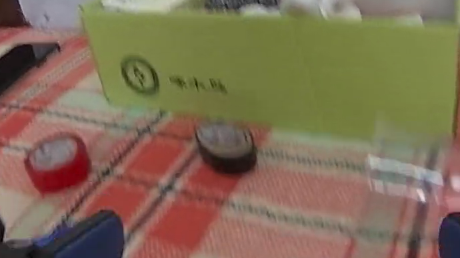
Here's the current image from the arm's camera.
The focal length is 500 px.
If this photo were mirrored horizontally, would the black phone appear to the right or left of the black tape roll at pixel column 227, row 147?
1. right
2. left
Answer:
1. right
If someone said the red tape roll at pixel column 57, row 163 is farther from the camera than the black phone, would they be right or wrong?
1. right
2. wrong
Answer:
2. wrong
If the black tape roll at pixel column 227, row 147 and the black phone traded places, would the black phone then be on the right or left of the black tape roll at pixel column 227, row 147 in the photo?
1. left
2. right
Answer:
2. right
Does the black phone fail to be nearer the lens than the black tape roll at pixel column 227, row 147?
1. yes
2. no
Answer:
1. yes
